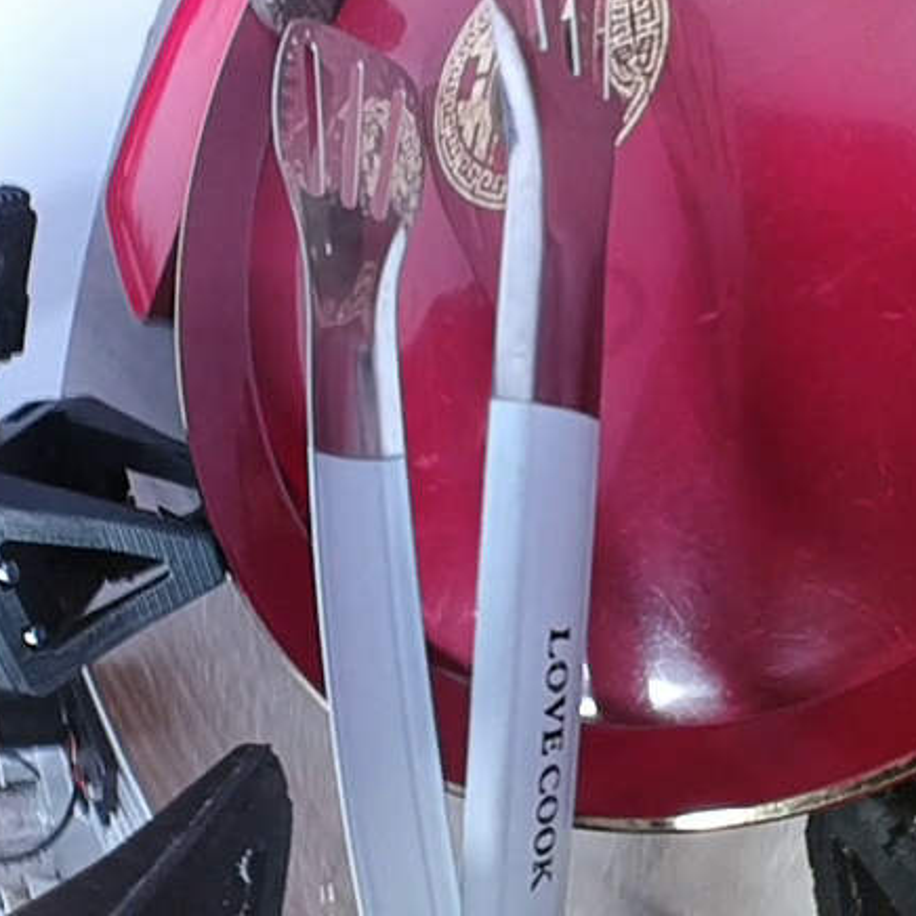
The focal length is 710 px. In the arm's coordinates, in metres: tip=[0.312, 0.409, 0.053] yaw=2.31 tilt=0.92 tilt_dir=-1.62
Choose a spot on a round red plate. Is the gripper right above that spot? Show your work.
Round red plate: at (900, 337)
Spot straight below the gripper: (604, 766)
Gap right in the image ≈ 0.044 m
Gap up in the image ≈ 0.064 m
Image right, in the arm's axes = (cos(yaw), sin(yaw)) = (cos(2.31), sin(2.31)) = (-0.674, 0.739)
Image up, in the arm's axes = (-sin(yaw), cos(yaw)) = (-0.739, -0.674)
Move = gap right × image right + gap up × image up = 0.044 × (-0.674, 0.739) + 0.064 × (-0.739, -0.674) = (-0.077, -0.011) m
New position = tip + move = (0.312, 0.409) + (-0.077, -0.011) = (0.235, 0.398) m
Length of the move = √((-0.077)² + (-0.011)²) = 0.078 m
Lined up (within 0.02 m)? 0.078 ≥ 0.02, so no
